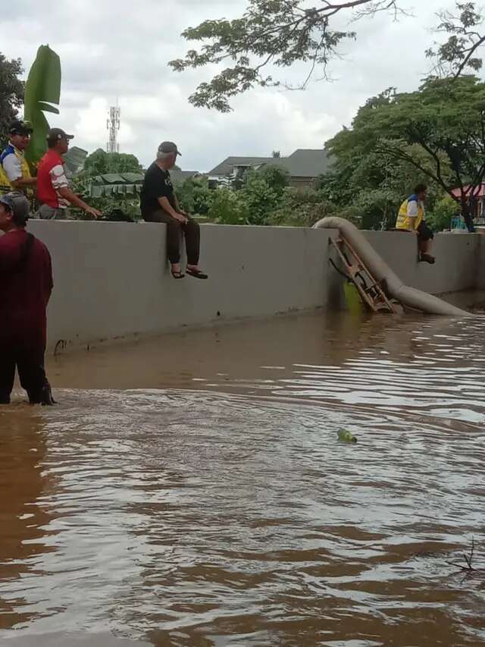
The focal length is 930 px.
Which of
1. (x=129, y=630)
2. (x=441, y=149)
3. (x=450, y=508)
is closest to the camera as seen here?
(x=129, y=630)

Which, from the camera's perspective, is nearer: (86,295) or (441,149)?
(86,295)

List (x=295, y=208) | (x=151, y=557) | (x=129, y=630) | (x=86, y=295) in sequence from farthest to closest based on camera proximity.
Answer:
(x=295, y=208)
(x=86, y=295)
(x=151, y=557)
(x=129, y=630)

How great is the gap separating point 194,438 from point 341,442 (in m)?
0.88

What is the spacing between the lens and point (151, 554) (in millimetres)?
3578

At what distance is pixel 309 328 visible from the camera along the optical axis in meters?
13.0

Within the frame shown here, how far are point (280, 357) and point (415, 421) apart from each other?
3482 millimetres

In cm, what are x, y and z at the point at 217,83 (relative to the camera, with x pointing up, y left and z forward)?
(469, 48, 1830)

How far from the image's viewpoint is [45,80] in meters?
12.2

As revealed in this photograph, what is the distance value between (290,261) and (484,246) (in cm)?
1323

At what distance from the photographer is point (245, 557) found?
3.58 metres

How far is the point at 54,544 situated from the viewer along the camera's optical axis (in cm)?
368

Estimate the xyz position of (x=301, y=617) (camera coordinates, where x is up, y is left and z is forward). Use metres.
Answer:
(-0.97, -0.20, 3.09)

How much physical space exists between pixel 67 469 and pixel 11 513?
73cm

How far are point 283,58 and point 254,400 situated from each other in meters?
10.2

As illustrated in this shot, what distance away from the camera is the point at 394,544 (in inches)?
149

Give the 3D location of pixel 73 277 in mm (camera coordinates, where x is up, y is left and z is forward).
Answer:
(477, 1740, 9633)

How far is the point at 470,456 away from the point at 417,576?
77.4 inches

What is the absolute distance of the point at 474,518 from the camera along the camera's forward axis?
4.16 meters

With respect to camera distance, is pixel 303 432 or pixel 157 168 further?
pixel 157 168

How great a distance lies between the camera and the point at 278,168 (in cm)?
4969

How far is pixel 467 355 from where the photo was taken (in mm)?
10375

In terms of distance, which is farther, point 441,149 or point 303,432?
point 441,149
